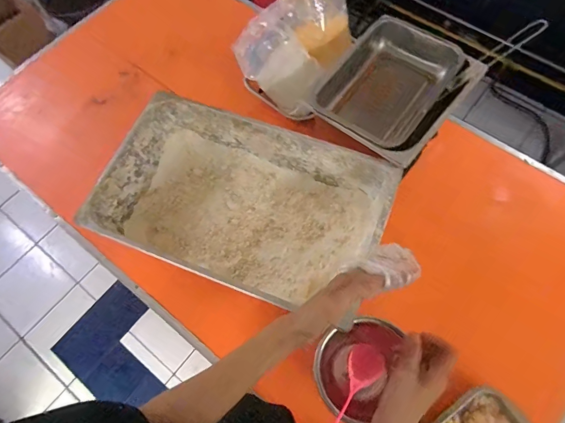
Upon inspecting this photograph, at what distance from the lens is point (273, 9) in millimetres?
839

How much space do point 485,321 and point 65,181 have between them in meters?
1.103

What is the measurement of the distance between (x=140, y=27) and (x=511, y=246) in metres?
1.078

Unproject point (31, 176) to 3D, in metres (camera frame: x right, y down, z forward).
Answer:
(-0.659, -0.090, 0.963)

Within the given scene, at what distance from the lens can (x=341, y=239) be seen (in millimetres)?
751

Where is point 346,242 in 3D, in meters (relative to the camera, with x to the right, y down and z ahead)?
(0.134, 0.066, 0.747)

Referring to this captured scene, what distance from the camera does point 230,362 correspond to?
0.414 m

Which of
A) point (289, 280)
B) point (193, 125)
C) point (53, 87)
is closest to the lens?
point (289, 280)

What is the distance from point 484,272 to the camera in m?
0.793

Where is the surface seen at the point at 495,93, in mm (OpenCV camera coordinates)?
(1042, -572, 1776)

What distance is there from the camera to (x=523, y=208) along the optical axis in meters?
0.790

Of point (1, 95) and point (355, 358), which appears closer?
point (355, 358)

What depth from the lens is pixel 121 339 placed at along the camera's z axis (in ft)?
4.918

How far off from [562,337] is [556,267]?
0.140 m

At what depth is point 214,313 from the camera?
834 mm

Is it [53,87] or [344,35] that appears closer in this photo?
[344,35]

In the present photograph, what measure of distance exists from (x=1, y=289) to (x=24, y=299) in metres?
0.132

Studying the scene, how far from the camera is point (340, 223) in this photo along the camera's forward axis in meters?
0.765

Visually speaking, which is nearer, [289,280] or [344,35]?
[289,280]

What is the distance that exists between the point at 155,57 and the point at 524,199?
102.0cm

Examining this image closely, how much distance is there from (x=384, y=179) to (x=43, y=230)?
1684mm

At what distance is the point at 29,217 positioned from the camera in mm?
1752

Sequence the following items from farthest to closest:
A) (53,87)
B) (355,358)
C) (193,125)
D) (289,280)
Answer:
(53,87) > (193,125) > (289,280) > (355,358)
